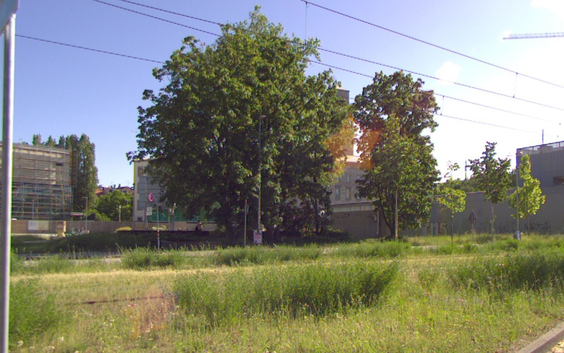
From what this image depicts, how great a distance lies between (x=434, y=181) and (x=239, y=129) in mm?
19841

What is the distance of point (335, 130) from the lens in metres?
47.1

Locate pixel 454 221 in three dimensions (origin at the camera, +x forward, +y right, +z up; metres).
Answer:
(56.65, 20.29, -5.15)

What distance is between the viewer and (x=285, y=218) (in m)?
45.5

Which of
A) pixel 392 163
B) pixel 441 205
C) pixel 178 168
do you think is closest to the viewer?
pixel 392 163

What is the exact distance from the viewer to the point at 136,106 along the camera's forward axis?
31.2m

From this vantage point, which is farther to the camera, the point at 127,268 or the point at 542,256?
the point at 127,268

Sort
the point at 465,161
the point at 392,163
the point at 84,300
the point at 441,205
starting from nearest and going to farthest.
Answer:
the point at 84,300, the point at 392,163, the point at 465,161, the point at 441,205

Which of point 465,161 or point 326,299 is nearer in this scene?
point 326,299

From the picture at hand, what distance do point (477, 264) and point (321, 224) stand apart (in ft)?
114

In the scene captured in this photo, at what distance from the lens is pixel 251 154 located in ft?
129

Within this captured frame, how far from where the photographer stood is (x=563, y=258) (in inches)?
409

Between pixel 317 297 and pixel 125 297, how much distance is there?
3.19 m

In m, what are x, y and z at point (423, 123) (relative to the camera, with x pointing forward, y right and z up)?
(44.38, 12.87, 4.57)

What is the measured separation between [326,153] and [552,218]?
3925 cm

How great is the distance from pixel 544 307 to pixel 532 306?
0.18 m

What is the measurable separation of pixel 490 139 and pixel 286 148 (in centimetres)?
1675

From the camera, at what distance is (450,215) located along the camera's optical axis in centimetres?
5638

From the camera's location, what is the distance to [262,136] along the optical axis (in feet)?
109

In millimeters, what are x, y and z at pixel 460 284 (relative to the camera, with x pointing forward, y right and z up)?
(8627, 3243, -1894)

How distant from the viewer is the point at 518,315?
6.54 m

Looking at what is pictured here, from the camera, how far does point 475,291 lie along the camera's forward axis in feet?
26.9

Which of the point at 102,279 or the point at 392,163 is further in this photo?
the point at 392,163
